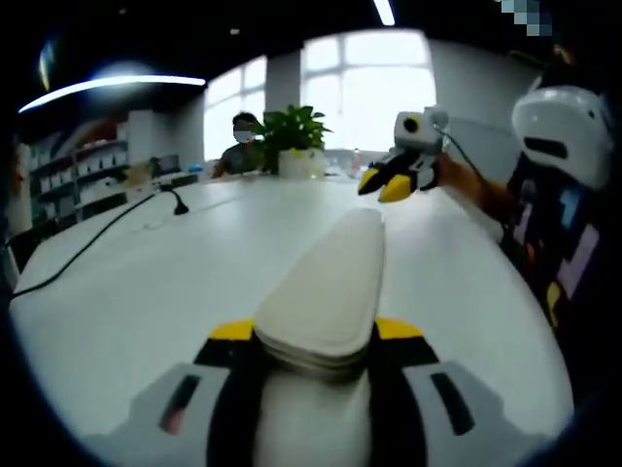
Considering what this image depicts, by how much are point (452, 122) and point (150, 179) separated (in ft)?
13.353

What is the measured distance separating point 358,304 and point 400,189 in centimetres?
17.8

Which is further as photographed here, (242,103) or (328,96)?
(242,103)

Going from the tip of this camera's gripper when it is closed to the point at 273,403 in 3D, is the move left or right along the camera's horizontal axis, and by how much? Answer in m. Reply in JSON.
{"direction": "left", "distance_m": 0.019}

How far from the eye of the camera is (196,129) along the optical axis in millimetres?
3591

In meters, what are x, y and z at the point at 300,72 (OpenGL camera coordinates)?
(-0.261, 2.435, -2.414)

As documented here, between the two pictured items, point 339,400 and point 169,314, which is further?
point 169,314

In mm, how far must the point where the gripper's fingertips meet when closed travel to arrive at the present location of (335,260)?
42

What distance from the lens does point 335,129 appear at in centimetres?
256.2

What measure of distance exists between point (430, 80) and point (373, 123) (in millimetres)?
1061

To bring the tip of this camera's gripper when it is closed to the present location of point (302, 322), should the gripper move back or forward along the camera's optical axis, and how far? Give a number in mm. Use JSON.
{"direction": "back", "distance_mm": 36}

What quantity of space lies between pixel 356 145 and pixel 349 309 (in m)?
2.757

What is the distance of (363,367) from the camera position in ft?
0.299

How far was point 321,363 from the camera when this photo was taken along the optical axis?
0.074m

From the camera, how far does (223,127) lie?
10.954 ft

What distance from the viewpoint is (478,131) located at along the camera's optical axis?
5.180 feet

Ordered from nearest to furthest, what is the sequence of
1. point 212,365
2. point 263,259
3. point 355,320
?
point 212,365
point 355,320
point 263,259

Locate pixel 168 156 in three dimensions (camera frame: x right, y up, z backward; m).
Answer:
(-2.508, 1.269, -2.573)

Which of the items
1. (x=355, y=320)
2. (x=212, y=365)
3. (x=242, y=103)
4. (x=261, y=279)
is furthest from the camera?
(x=242, y=103)

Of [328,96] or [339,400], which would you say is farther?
[328,96]

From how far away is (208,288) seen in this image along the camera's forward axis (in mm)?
155

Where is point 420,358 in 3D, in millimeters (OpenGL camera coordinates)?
(42, -52, -64)

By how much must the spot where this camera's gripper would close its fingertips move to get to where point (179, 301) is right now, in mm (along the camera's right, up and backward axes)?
(-113, -7, -10)

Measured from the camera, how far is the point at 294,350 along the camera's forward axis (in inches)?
3.01

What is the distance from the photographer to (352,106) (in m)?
2.359

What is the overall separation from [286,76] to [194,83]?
2.246 m

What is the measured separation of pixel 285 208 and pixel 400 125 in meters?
0.263
